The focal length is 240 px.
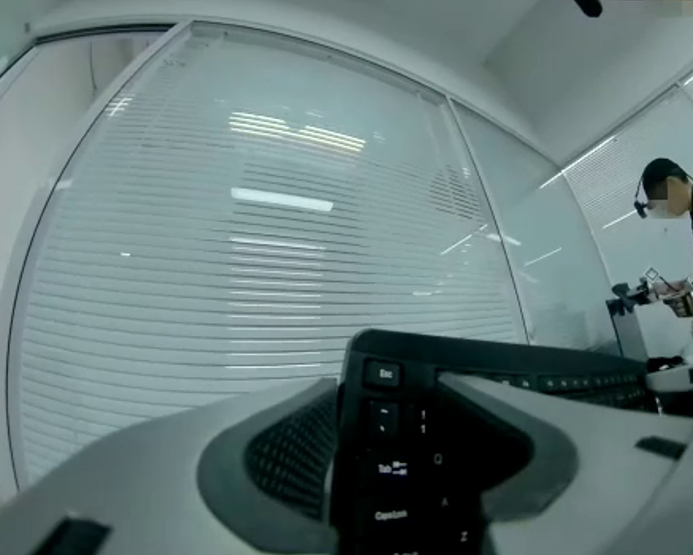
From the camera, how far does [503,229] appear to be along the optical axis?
72.1 cm

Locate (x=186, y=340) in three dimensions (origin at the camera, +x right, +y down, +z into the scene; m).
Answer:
(-0.262, 0.103, 0.359)

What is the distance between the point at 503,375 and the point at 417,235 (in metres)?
0.527

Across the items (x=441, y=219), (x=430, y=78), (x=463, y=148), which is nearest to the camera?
(x=441, y=219)

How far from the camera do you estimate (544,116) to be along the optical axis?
136.4 centimetres

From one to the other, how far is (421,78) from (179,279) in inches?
50.65

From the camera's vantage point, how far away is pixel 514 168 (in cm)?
96.1

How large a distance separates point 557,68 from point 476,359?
266.3 cm

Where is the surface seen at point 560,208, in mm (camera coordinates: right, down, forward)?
(1246, -399, 1032)

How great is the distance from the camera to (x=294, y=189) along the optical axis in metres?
0.522

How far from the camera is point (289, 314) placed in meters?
0.428

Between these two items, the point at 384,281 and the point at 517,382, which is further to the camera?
the point at 384,281

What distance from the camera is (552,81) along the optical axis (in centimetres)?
119.4

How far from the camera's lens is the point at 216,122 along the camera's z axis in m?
0.512

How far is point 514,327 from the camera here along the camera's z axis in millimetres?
592

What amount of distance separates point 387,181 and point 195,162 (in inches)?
18.92

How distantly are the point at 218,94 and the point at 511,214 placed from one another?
108.3cm

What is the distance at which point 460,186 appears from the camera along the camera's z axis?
2.442ft

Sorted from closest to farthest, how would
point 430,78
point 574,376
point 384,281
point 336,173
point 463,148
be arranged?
point 574,376, point 384,281, point 336,173, point 463,148, point 430,78

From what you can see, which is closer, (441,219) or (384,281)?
(384,281)

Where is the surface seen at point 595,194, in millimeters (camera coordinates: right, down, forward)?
(1799, -599, 1122)

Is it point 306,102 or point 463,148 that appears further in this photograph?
point 463,148

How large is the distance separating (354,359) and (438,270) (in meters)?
0.518
